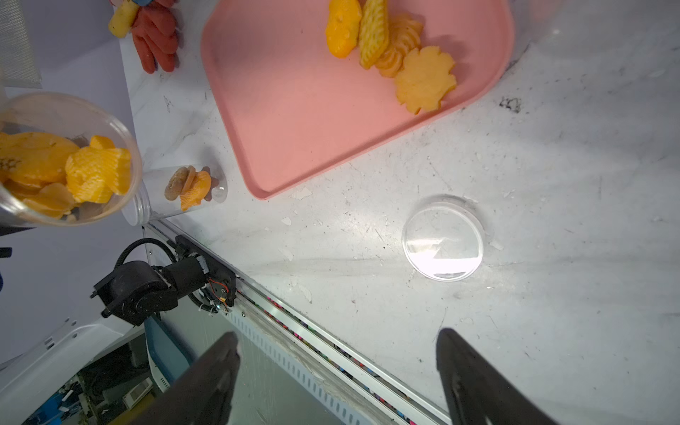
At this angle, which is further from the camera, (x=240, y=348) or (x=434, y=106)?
(x=240, y=348)

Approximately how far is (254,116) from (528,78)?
0.28m

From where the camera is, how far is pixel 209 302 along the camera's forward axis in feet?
1.69

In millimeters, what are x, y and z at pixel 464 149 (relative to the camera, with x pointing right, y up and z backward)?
(101, 43, -187)

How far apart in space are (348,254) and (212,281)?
0.32 metres

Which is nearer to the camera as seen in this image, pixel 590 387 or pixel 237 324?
pixel 590 387

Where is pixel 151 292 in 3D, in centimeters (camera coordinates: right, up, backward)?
(-29.0, -12.4, -37.4)

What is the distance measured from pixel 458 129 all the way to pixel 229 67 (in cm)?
28.7

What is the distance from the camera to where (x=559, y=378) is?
18.7 cm

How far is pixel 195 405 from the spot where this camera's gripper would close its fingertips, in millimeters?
49

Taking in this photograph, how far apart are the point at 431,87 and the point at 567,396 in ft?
0.81

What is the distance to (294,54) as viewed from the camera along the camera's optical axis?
25.0 cm

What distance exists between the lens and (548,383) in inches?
7.55

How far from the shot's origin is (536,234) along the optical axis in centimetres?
17.5

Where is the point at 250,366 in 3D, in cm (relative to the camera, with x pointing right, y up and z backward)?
(-17.3, -29.9, -48.0)

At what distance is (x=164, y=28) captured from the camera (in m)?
0.34

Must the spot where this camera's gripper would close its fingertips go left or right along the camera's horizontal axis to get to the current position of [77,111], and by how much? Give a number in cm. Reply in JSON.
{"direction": "left", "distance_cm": 14.2}

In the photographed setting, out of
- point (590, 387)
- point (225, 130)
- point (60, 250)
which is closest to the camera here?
point (590, 387)

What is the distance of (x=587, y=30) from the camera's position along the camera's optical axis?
139 millimetres

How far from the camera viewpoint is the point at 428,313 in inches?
9.30

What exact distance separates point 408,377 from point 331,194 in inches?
8.27

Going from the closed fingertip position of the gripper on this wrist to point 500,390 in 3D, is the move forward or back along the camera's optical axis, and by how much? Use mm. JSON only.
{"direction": "back", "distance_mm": 32}

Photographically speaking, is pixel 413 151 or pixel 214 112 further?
pixel 214 112

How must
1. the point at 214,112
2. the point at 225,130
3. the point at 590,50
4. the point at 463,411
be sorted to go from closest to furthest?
the point at 463,411
the point at 590,50
the point at 225,130
the point at 214,112

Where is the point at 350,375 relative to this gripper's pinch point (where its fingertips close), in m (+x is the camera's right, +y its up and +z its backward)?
(0.019, -0.165, -0.232)

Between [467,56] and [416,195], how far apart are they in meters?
0.10

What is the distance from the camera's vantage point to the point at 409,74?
7.10 inches
